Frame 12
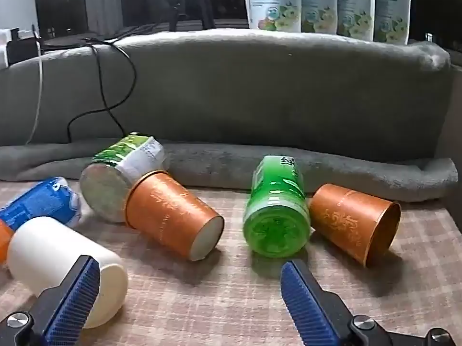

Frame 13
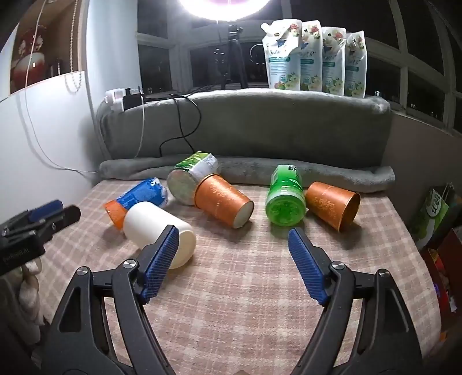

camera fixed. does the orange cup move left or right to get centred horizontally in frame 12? left
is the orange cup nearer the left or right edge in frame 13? right
